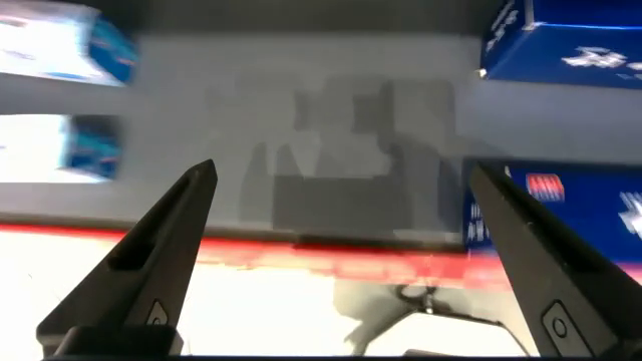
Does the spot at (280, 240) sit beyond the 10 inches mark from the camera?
no
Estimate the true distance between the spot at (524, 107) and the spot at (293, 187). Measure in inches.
6.0 inches
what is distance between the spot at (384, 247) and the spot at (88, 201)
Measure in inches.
7.7 inches
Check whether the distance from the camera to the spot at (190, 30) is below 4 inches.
no
